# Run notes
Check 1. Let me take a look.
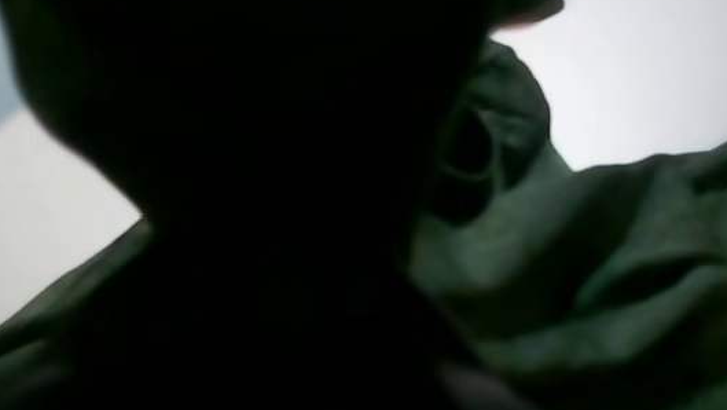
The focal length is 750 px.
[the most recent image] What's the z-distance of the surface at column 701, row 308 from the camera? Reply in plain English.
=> From where the picture was taken, the surface at column 701, row 308 is about 197 millimeters away.
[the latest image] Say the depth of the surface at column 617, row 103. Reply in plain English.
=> The surface at column 617, row 103 appears at a camera distance of 276 millimeters.
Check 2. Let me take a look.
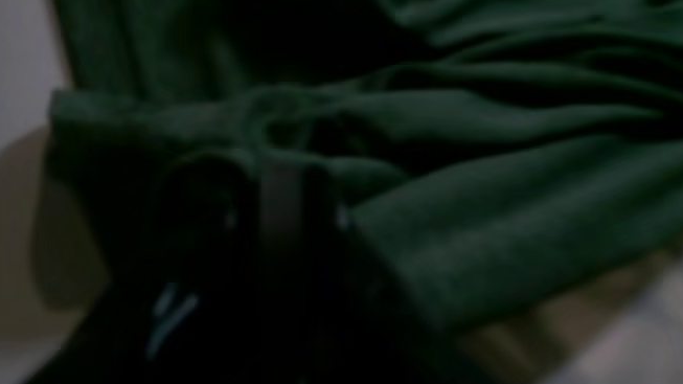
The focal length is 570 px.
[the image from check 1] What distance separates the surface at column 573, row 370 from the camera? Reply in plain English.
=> The surface at column 573, row 370 sits 187 millimeters from the camera.
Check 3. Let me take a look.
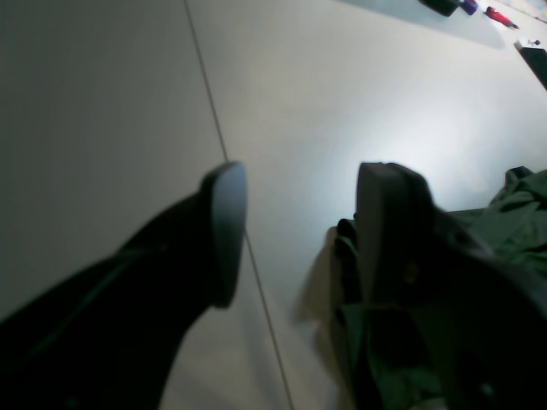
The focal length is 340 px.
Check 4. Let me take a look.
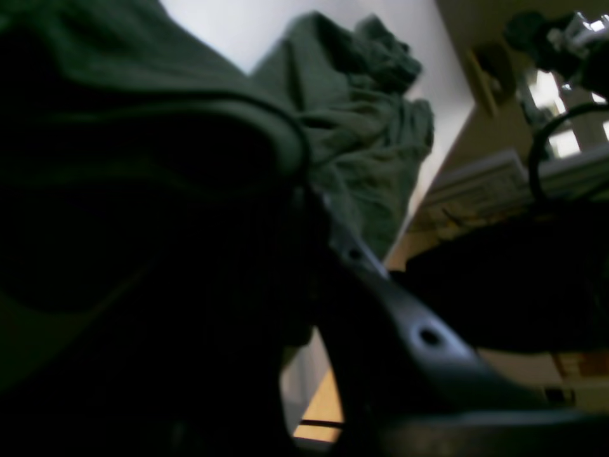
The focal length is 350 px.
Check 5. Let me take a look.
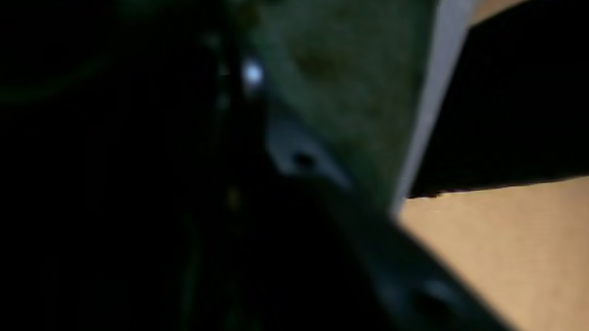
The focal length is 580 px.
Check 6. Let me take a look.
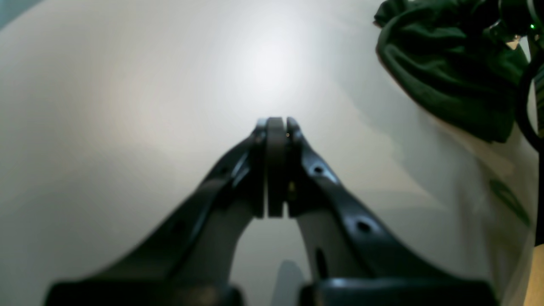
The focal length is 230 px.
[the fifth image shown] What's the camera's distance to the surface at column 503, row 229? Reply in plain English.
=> From the lens, the surface at column 503, row 229 is about 1443 millimeters away.
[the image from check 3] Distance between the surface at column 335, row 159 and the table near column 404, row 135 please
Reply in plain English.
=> distance from the surface at column 335, row 159 to the table near column 404, row 135 is roughly 128 millimeters
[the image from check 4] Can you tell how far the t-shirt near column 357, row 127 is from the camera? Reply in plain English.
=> The t-shirt near column 357, row 127 has a depth from the camera of 335 millimeters.
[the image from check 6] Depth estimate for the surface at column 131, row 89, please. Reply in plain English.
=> The distance from the camera to the surface at column 131, row 89 comes out to 198 millimeters.
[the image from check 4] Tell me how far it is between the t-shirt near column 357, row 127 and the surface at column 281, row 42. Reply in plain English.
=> The real-world distance between the t-shirt near column 357, row 127 and the surface at column 281, row 42 is approximately 102 millimeters.
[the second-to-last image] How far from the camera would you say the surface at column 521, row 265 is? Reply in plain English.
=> The surface at column 521, row 265 appears at a camera distance of 1454 millimeters.
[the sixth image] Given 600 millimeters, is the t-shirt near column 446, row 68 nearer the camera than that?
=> yes
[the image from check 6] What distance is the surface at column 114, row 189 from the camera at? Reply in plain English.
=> The camera depth at the surface at column 114, row 189 is 161 millimeters.
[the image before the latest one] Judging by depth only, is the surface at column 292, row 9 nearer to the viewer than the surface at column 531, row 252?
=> yes
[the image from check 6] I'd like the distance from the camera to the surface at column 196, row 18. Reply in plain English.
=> The surface at column 196, row 18 is at a depth of 255 millimeters.
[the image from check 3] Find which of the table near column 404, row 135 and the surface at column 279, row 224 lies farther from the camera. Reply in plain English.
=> Between the table near column 404, row 135 and the surface at column 279, row 224, the greater distance from the camera belongs to the table near column 404, row 135.
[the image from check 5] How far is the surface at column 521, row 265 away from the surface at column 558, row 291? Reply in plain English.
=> The vector from the surface at column 521, row 265 to the surface at column 558, row 291 has a length of 119 millimeters.
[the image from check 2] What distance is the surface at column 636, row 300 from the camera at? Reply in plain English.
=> The surface at column 636, row 300 sits 234 millimeters from the camera.
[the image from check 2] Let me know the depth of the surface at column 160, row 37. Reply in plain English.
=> The z-distance from the camera to the surface at column 160, row 37 is 181 millimeters.
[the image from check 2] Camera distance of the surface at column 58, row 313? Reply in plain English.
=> The camera sees the surface at column 58, row 313 at a depth of 140 millimeters.
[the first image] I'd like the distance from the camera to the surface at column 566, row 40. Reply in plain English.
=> The surface at column 566, row 40 appears at a camera distance of 299 millimeters.
